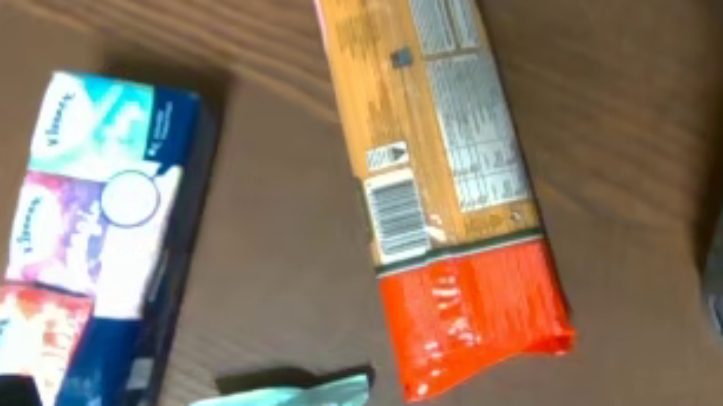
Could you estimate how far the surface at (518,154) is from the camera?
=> The depth is 39.4 centimeters.
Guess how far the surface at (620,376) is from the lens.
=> It's 39.6 centimeters away.
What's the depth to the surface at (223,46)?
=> The surface at (223,46) sits about 43.5 centimeters away.
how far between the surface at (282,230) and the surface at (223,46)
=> About 11.1 centimeters.
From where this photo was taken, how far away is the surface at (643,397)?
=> Depth: 39.4 centimeters.
